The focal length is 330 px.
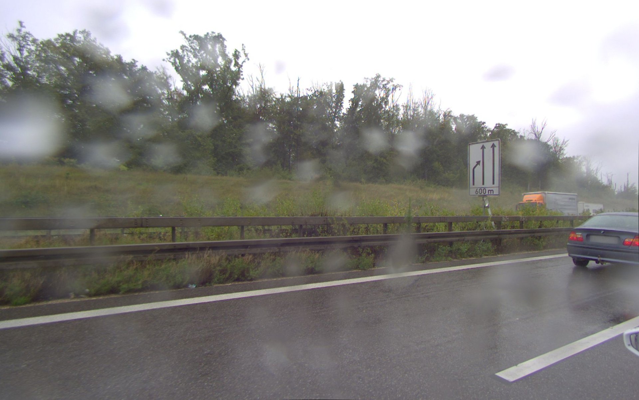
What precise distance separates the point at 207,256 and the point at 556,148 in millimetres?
11644

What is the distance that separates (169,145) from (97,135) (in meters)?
8.70

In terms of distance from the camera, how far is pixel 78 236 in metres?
6.56

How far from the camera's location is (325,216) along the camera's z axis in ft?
25.9

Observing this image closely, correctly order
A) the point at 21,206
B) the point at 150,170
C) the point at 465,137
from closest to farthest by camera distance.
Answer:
the point at 465,137, the point at 21,206, the point at 150,170

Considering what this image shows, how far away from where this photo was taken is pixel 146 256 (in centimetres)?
587

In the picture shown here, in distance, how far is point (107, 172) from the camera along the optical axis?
31.9m

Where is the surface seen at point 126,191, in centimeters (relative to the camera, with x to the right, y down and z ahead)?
(-1723, -91, 2895)

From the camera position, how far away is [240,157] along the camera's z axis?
51.5 metres

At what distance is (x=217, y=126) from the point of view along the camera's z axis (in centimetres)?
4981

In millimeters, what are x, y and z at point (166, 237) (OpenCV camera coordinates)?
(-3225, 697, 6786)

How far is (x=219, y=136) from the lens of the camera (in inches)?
1960

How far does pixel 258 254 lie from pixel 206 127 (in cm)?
4629

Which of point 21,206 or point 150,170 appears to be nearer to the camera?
point 21,206

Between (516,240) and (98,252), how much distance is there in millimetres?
12637

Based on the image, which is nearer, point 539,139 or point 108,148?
point 539,139

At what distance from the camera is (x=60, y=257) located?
17.2ft

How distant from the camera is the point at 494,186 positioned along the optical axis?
1207 centimetres

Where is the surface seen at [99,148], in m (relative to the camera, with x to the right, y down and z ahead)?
(-29.05, -6.76, 42.85)

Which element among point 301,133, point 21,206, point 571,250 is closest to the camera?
point 571,250

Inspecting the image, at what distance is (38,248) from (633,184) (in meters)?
11.2

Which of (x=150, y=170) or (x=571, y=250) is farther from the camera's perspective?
(x=150, y=170)

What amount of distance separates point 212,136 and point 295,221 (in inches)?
1820
